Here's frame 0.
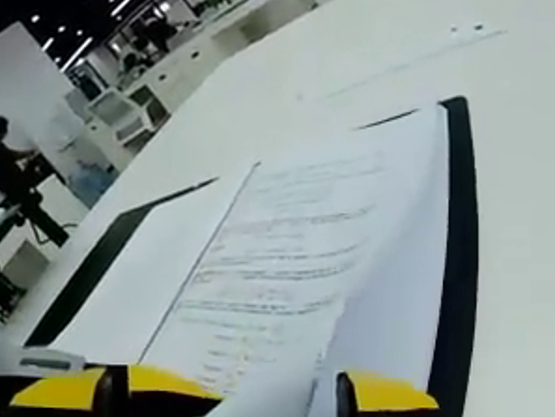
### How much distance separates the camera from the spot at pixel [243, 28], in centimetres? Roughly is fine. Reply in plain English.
Estimated at 279 centimetres.

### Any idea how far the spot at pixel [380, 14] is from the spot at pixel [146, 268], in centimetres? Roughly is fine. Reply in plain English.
Around 51 centimetres.

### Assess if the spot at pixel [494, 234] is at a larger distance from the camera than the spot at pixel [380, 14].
No

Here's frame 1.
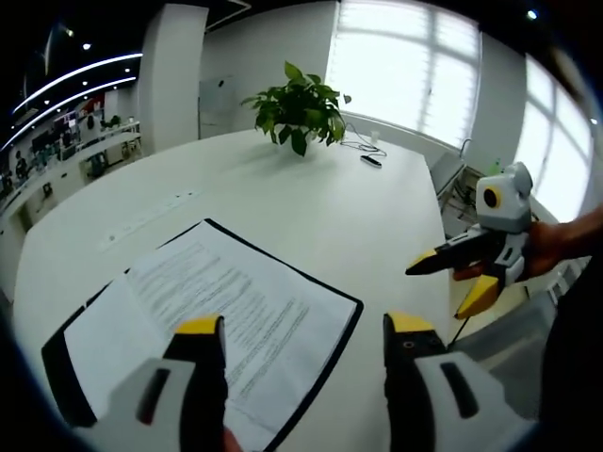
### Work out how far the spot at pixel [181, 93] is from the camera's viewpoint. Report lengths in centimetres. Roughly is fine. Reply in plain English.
It's about 180 centimetres away.

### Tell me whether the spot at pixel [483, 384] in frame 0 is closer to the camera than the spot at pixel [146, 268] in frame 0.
Yes

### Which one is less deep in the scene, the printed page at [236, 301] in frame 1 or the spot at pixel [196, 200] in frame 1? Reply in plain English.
The printed page at [236, 301] in frame 1 is the nearer one.

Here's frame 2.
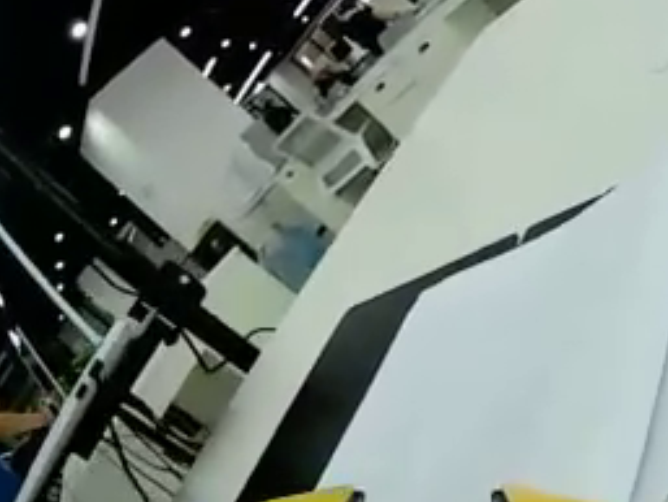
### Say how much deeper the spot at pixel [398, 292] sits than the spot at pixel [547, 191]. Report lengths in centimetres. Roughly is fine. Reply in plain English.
Depth difference is 8 centimetres.

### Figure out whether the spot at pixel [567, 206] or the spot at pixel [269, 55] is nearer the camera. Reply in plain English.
That's the spot at pixel [567, 206].

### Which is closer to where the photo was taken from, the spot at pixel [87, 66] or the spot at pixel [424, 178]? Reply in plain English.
That would be the spot at pixel [424, 178].

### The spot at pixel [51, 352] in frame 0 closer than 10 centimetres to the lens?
No

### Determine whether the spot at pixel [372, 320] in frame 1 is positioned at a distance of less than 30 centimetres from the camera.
Yes

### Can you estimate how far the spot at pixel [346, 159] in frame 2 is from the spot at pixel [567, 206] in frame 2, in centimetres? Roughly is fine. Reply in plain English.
Roughly 305 centimetres in a straight line.

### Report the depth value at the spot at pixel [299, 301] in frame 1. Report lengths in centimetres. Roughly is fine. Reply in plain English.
23 centimetres or so.

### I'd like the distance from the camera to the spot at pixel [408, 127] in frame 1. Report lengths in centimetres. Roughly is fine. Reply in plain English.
Depth: 178 centimetres.

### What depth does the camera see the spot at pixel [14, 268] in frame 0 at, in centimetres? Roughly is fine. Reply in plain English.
Maybe 166 centimetres.

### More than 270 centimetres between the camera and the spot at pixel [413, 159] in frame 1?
No

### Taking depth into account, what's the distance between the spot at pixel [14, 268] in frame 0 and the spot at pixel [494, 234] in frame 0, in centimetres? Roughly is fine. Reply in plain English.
Close to 208 centimetres.

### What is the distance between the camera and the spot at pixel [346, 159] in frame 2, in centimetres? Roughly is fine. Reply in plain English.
It's about 325 centimetres away.

